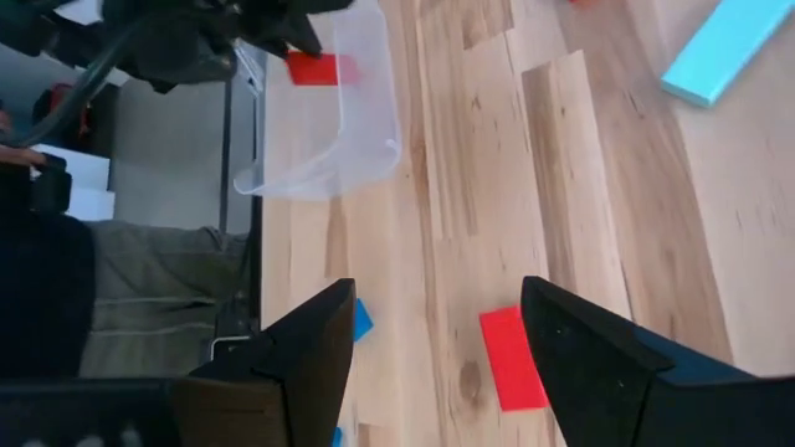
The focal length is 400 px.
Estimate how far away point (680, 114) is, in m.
0.236
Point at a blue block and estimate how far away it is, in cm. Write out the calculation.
Pixel: (743, 22)
Edges: (704, 23), (748, 61)
Size in pixels = sqrt((748 - 704)^2 + (61 - 23)^2) = 58 px
Actual size: about 3.2 cm
Depth = focal length * actual size / size in pixels = 400 * 3.2 / 58 = 22.1 cm
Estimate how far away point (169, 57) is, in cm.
24.9
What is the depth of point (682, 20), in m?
0.242
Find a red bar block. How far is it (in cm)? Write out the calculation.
Pixel: (517, 380)
Edges: (501, 309), (526, 409)
Size in pixels = sqrt((526 - 501)^2 + (409 - 309)^2) = 103 px
Actual size: about 5.9 cm
Depth = focal length * actual size / size in pixels = 400 * 5.9 / 103 = 22.9 cm
